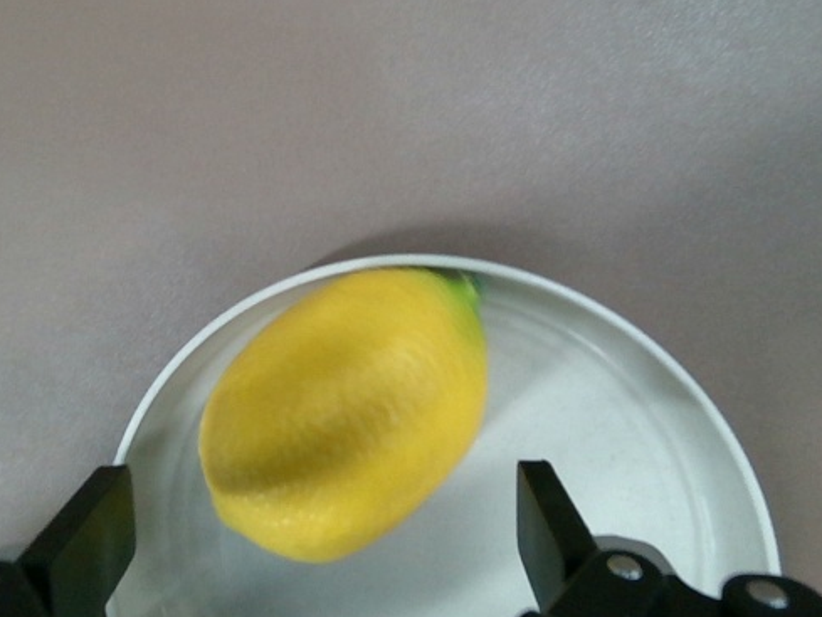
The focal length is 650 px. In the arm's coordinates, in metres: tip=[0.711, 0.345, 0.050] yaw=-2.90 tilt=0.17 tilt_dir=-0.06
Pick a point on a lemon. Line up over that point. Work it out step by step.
Lemon: pixel (345, 412)
Spot straight below the gripper: (327, 471)
Offset right in the picture ≈ 0.010 m
Offset up in the picture ≈ 0.022 m
Picture right, in the arm's axes = (cos(yaw), sin(yaw)) = (cos(-2.90), sin(-2.90)) = (-0.971, -0.239)
Picture up, in the arm's axes = (-sin(yaw), cos(yaw)) = (0.239, -0.971)
Move = offset right * picture right + offset up * picture up = 0.010 * (-0.971, -0.239) + 0.022 * (0.239, -0.971) = (-0.004, -0.024) m
Target = tip + move = (0.711, 0.345) + (-0.004, -0.024) = (0.707, 0.321) m
Distance to move = sqrt((-0.004)^2 + (-0.024)^2) = 0.024 m
Lined up before the move (within 0.02 m)? 0.024 >= 0.02, so no
